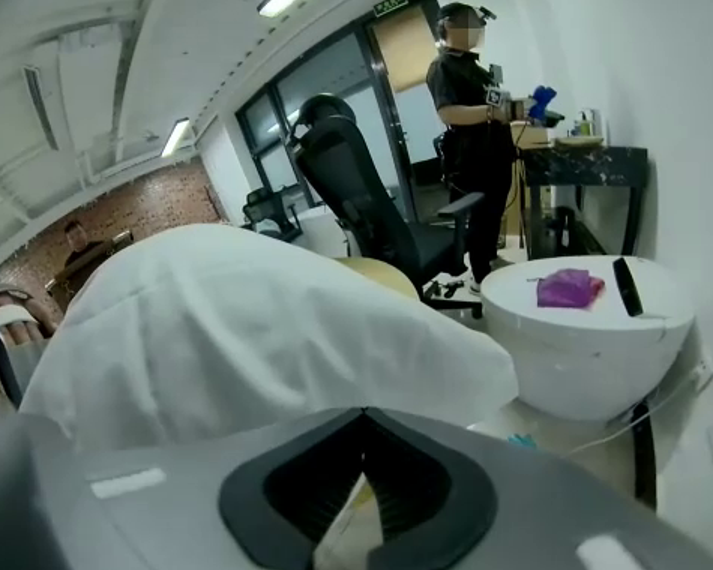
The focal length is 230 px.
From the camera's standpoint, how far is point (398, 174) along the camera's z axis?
102.42 inches

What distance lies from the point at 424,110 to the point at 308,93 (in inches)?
64.21

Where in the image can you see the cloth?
(258, 327)

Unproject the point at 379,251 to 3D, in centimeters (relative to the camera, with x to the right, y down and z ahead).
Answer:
(8.8, -13.4, 88.0)

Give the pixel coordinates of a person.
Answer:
(470, 104)

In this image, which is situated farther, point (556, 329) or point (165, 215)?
point (165, 215)

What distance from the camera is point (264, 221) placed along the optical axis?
252.4 cm

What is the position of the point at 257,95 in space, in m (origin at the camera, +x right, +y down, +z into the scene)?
(-1.600, -3.045, 2.883)

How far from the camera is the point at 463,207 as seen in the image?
28.78 inches

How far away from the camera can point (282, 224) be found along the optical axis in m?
2.707

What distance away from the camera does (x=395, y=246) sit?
2.616 ft

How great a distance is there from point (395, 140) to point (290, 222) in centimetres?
161.5

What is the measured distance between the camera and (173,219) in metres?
3.691

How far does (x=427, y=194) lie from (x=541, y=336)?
246.4 centimetres

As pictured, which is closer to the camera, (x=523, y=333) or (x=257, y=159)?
(x=523, y=333)

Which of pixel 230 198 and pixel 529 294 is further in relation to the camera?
pixel 230 198

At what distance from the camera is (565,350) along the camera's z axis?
1.479ft

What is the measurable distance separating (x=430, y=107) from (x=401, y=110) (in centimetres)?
32.7

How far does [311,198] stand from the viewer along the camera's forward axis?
11.664 ft
